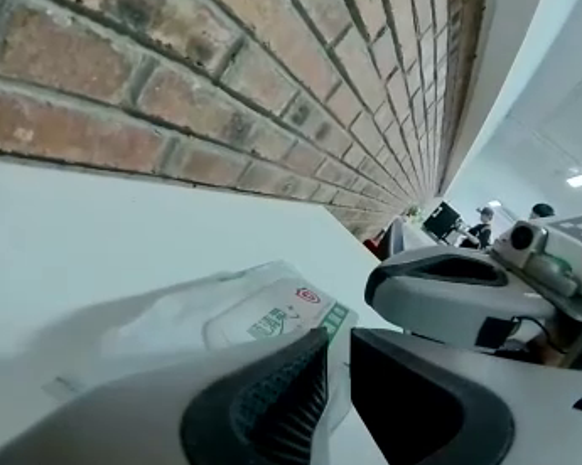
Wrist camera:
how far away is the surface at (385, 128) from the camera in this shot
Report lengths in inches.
It's 23.2 inches away.
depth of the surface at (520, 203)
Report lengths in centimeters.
347.5 centimeters from the camera.
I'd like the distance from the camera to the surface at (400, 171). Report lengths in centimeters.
Estimated at 101.3 centimeters.
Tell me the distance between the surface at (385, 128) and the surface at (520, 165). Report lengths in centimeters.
~455.7 centimeters
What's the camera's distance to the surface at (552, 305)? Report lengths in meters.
I'd say 0.095 meters.
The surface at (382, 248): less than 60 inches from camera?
Yes.
